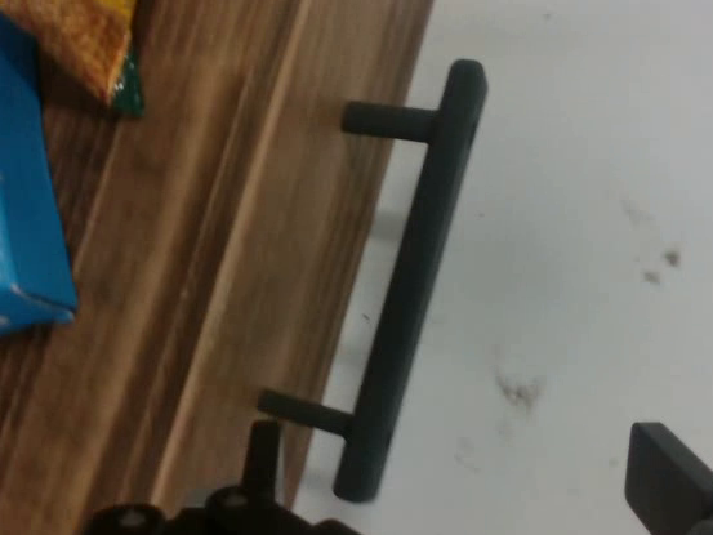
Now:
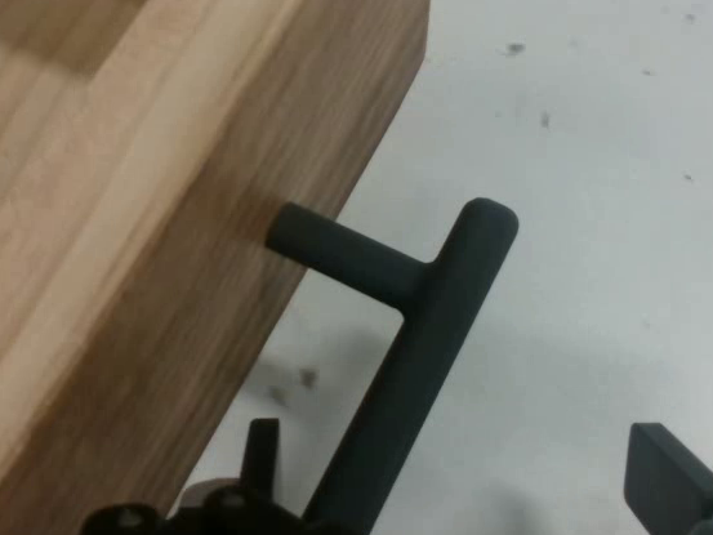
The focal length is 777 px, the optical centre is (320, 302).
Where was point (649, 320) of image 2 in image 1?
out of view
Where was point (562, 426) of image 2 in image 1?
out of view
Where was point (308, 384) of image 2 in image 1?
[676, 264]
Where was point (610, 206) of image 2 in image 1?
out of view
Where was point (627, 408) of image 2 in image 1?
out of view
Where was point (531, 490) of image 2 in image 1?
out of view
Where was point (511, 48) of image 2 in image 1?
out of view
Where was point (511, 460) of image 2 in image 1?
out of view
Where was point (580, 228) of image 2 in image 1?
out of view
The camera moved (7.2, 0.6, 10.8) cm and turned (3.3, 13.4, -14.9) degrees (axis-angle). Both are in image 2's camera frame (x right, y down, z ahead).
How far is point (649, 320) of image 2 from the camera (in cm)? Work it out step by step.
Same point in image 1: out of view, so can't triangulate
Estimated depth ≈ 25.3 cm
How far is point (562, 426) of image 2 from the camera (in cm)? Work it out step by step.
Same point in image 1: out of view, so can't triangulate
Estimated depth ≈ 24.4 cm
